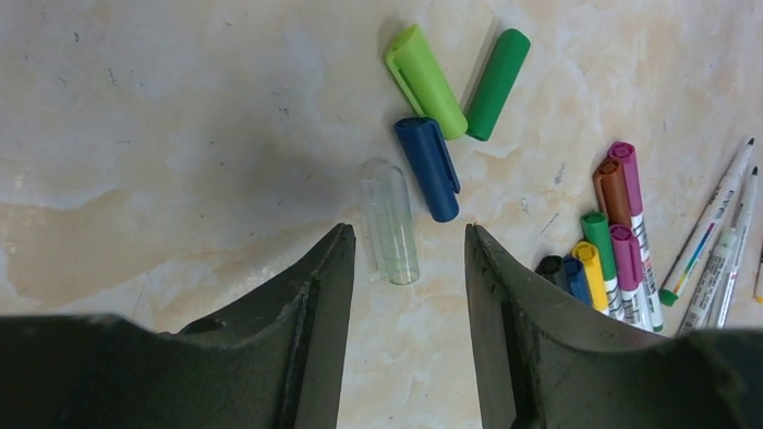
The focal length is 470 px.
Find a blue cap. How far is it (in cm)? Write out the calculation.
Position in the image: (419, 134)
Edges: (414, 174), (450, 158)
Size in pixels = sqrt((450 - 414)^2 + (174 - 158)^2) = 39 px
True size ≈ 1.4 cm
Depth = focal length * true size / size in pixels = 470 * 1.4 / 39 = 16.9 cm
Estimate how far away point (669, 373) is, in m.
0.038
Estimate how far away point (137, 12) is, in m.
0.115
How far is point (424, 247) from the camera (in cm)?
18.5
